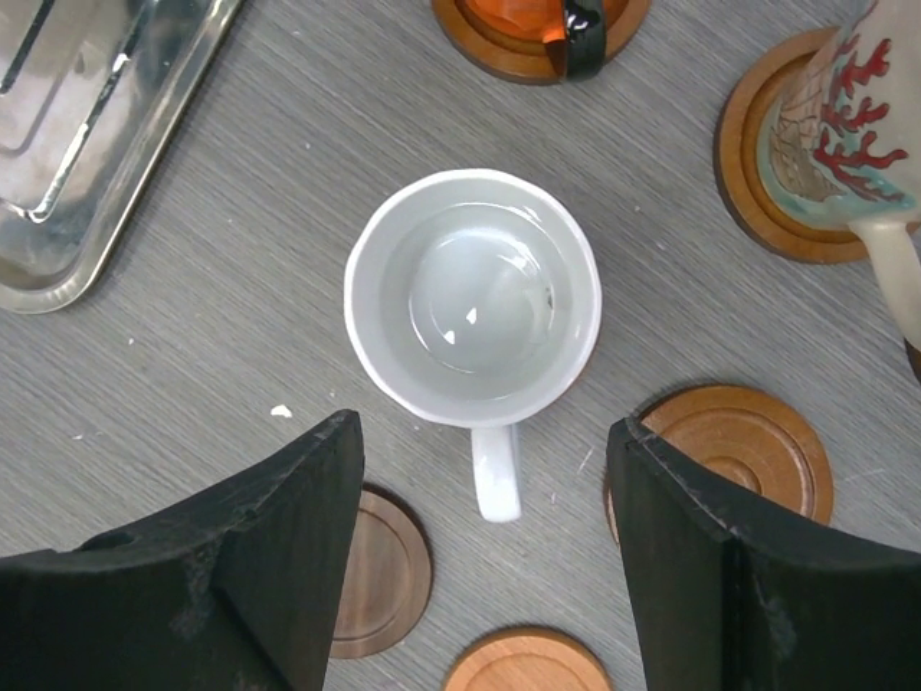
### From the jaws, how far left or right is the silver tray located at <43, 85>, in centimetres? Answer in a sentence.
The left-right offset of the silver tray with respect to the end effector is 21.7 cm left.

### After going 24 cm forward, am I still short of the pale round ceramic mug located at <471, 284>? Yes or no?
no

### How far to go forward till I'm level with the silver tray, in centimetres? Answer in a sentence.
Counting only the direction the gripper points, the silver tray is ahead of the jaw tips by 21.2 cm.

### Sideways adjustment for the pale round ceramic mug located at <471, 284>, in centimetres? Answer in a sentence.
Compared with the fingertips, the pale round ceramic mug located at <471, 284> sits off to the side by 0.9 cm left.

